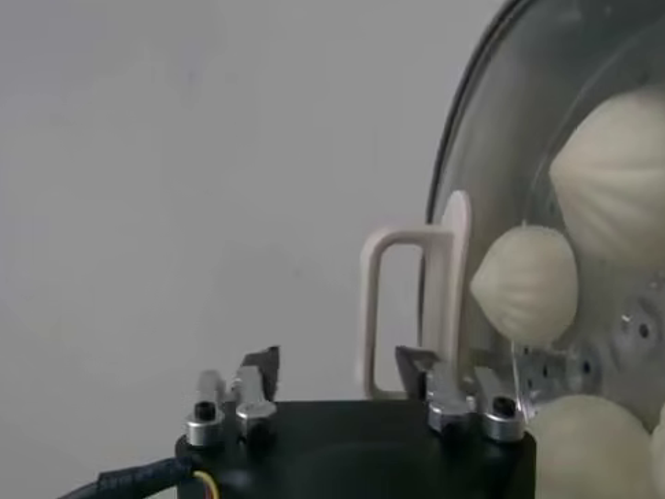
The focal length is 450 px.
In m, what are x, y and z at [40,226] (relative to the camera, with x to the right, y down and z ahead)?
(-0.360, -0.028, 0.538)

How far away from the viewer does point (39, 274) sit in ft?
1.80

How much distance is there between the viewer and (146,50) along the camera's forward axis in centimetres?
50.6

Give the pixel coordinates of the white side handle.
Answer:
(401, 311)

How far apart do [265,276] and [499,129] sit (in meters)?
0.36

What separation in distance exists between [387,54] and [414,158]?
0.12 meters

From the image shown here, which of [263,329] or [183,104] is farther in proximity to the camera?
[263,329]

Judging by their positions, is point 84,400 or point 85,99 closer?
point 85,99

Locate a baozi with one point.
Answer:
[529,280]

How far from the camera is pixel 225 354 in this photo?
1.879ft

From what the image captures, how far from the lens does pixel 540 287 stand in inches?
10.65

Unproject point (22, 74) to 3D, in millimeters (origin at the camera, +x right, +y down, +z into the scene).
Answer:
(-360, -203, 507)

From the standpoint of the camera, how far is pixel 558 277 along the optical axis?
0.27m

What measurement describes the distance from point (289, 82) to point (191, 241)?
22.2 cm

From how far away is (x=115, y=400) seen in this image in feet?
1.91

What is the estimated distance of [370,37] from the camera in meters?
0.51

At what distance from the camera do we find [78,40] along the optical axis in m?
0.50

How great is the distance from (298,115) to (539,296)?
350 mm

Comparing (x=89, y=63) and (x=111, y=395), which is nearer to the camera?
(x=89, y=63)
